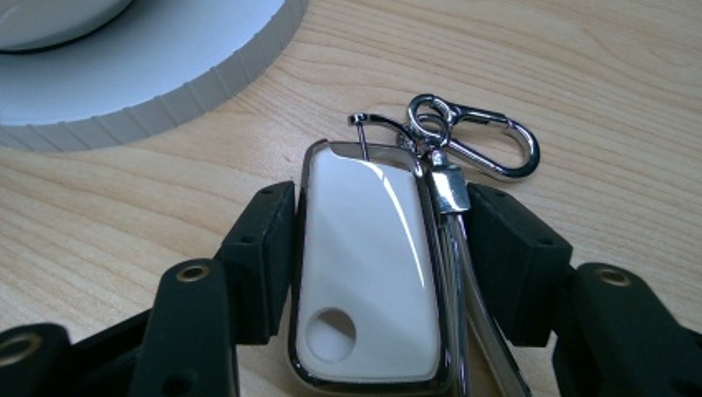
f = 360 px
Along the camera's viewing axis, how much farther is the metal clasp at (477, 136) than the surface at (277, 371) in mm? Answer in JSON. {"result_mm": 29}
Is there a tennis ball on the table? No, there is no tennis ball on the table.
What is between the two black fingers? A white key fob
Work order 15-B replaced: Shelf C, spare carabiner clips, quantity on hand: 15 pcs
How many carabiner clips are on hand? There are 15 pcs on hand.
I need to know: is the white key fob at (368, 273) over 100 mm from the camera? Answer in JSON. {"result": false}
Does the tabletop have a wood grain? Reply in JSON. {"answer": "yes"}
